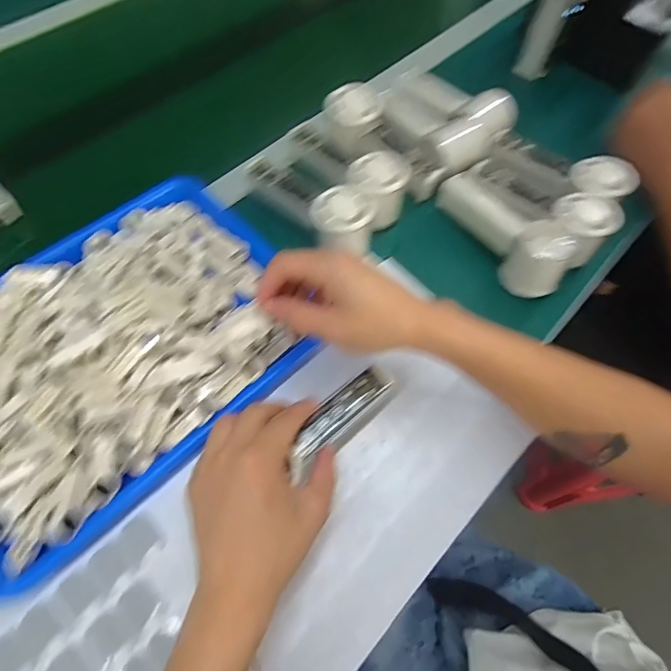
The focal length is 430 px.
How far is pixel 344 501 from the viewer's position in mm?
348

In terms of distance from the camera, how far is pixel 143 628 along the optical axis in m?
0.306

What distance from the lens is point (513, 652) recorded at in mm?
382

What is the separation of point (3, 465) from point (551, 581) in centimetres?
51.8

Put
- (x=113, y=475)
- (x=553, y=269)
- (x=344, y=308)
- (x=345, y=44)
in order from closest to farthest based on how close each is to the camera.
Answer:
(x=344, y=308)
(x=113, y=475)
(x=553, y=269)
(x=345, y=44)

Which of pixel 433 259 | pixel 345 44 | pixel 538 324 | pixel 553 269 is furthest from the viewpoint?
pixel 345 44

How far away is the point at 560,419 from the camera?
0.310m

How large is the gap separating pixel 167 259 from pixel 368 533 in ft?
1.014

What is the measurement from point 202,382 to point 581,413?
29.6 centimetres

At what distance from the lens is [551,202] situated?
437mm

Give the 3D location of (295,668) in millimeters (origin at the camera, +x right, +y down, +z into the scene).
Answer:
(-28, 233, 298)

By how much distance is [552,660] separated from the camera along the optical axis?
38.0 cm

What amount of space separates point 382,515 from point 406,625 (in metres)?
0.154

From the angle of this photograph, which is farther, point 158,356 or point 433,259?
point 433,259

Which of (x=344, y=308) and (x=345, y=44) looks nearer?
(x=344, y=308)

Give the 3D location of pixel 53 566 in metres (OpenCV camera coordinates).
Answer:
(-0.210, 0.172, 0.316)

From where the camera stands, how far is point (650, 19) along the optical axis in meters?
0.529

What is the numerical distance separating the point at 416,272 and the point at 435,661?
0.396 meters

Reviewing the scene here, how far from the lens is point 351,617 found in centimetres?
30.9

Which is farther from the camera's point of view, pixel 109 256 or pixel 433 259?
pixel 433 259

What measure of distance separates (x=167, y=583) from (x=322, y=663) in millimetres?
127

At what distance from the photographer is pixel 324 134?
479 mm

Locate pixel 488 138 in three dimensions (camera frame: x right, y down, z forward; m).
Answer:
(0.173, -0.222, 0.480)
